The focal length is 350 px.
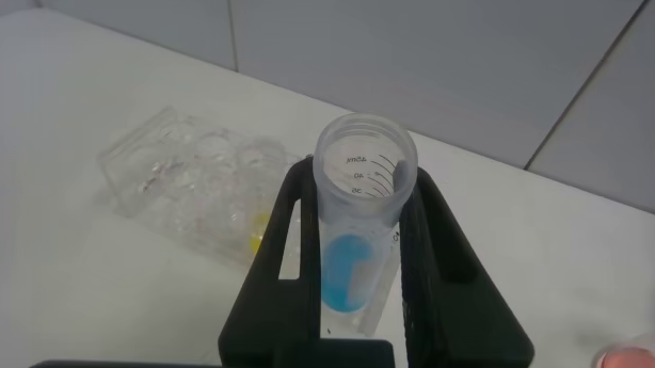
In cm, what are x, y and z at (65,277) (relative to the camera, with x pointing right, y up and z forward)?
(-20.9, -7.5, 27.4)

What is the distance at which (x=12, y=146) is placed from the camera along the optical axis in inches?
14.53

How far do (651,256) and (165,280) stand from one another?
0.45 m

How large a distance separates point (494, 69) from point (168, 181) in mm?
343

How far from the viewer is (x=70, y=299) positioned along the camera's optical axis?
262 mm

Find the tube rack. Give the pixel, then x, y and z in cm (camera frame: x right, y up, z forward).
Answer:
[192, 189], at (-12.6, -0.5, 32.5)

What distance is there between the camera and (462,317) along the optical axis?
7.1 cm

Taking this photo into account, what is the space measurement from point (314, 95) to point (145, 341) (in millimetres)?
338

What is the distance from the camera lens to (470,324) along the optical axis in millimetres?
69

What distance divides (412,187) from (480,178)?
0.32 meters

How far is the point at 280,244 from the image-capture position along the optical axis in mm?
92

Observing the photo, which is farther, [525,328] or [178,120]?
[178,120]

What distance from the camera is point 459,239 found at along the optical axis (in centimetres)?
8.9

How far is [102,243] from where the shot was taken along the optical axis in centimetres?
29.7

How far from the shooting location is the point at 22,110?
16.14 inches

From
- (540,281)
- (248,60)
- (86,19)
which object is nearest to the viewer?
(540,281)

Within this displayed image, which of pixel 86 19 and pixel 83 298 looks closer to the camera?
pixel 83 298

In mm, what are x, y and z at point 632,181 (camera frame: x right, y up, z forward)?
(319, 2, 358)
